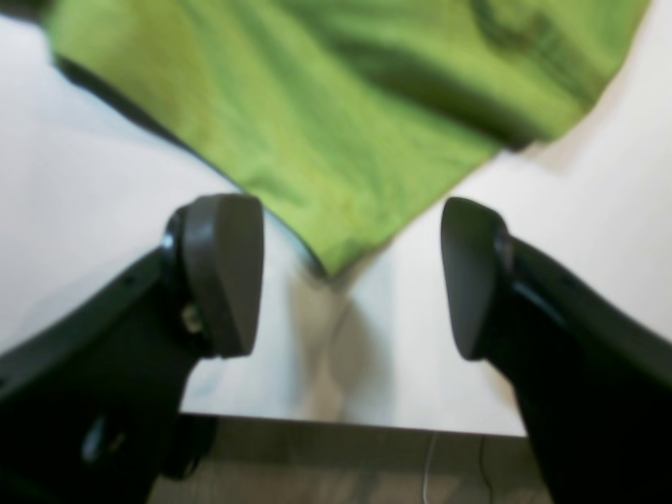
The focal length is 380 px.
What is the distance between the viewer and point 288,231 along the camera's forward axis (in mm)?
135

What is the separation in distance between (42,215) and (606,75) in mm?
202

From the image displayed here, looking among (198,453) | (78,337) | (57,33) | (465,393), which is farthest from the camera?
(198,453)

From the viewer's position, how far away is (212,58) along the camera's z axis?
0.420ft

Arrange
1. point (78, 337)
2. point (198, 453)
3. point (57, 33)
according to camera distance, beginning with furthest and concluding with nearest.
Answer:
point (198, 453) > point (57, 33) > point (78, 337)

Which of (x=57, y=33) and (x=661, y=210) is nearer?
(x=57, y=33)

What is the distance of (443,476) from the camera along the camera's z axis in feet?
3.063

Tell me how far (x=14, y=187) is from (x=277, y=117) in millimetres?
89

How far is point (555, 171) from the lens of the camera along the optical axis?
0.143m

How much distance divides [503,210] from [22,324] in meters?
0.172

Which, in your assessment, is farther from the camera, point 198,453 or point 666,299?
point 198,453

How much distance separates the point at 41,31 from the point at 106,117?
3.4 centimetres

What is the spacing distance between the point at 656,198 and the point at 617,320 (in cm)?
12.2

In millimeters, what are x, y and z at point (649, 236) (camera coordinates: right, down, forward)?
(125, -6, 147)

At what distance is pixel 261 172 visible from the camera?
0.426 ft

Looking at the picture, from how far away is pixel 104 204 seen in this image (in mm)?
131

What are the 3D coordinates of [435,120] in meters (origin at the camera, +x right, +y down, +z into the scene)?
(0.035, -0.047, 0.136)

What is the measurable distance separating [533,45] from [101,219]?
162mm

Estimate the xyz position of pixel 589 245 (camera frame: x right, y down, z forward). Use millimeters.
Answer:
(99, -3, 145)

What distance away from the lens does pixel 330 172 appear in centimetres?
13.1

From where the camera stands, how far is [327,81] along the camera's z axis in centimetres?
12.8

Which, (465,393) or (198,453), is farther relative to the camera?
(198,453)

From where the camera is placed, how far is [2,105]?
5.03 inches
